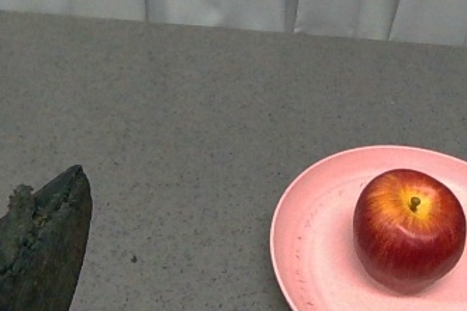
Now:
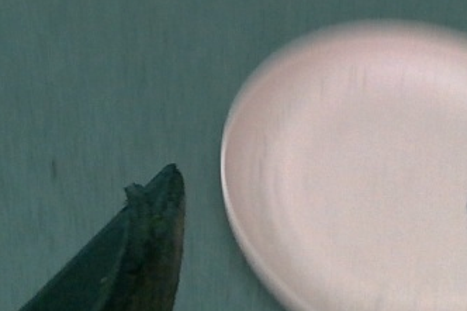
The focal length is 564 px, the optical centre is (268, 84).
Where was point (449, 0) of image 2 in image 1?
[434, 122]
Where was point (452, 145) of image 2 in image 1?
hidden
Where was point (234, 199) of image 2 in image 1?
[282, 279]
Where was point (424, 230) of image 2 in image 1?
[427, 301]
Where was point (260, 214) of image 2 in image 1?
[302, 291]
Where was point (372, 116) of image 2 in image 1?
hidden
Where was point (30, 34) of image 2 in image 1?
[104, 154]
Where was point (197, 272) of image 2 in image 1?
out of view
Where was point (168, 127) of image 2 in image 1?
[222, 226]
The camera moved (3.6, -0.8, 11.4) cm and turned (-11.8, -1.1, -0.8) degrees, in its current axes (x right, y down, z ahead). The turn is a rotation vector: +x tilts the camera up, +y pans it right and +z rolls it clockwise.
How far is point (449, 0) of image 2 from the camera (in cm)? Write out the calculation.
In image 1: (434, 122)
Lens distortion: small
Without the rotation = (434, 122) rotated by (11.8, 1.1, 0.8) degrees = (447, 8)
Shift in y = 8 - 0 = 8 px, too small to triangulate
Depth by eye ≈ 48.6 cm
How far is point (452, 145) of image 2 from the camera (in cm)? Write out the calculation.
In image 1: hidden, so can't triangulate
Depth by eye ≈ 36.1 cm
